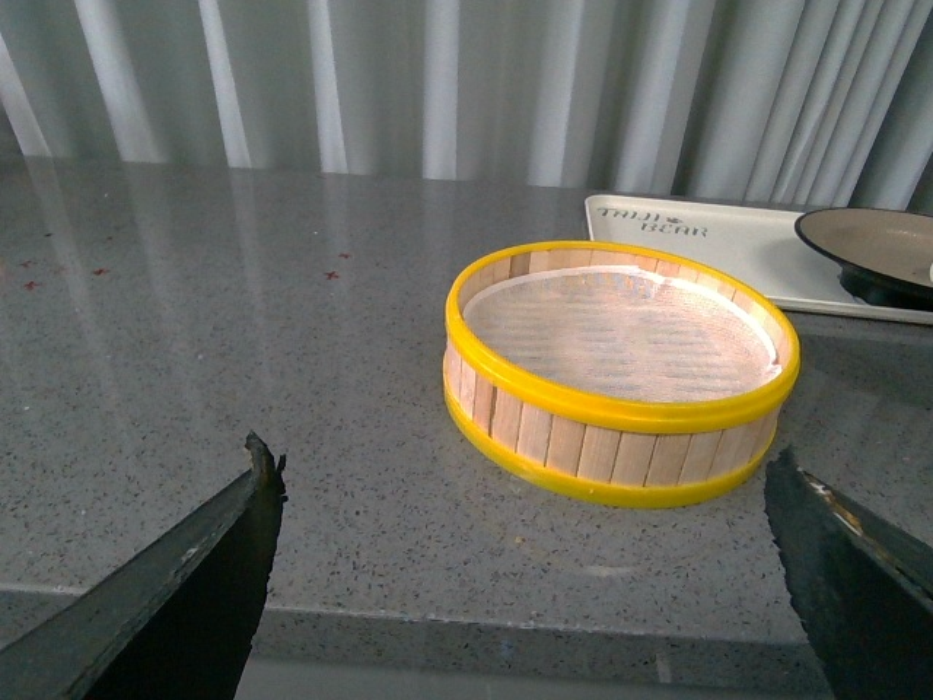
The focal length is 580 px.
width check, the steamer basket located at [588, 445] vs 9 cm: is it wider -> yes
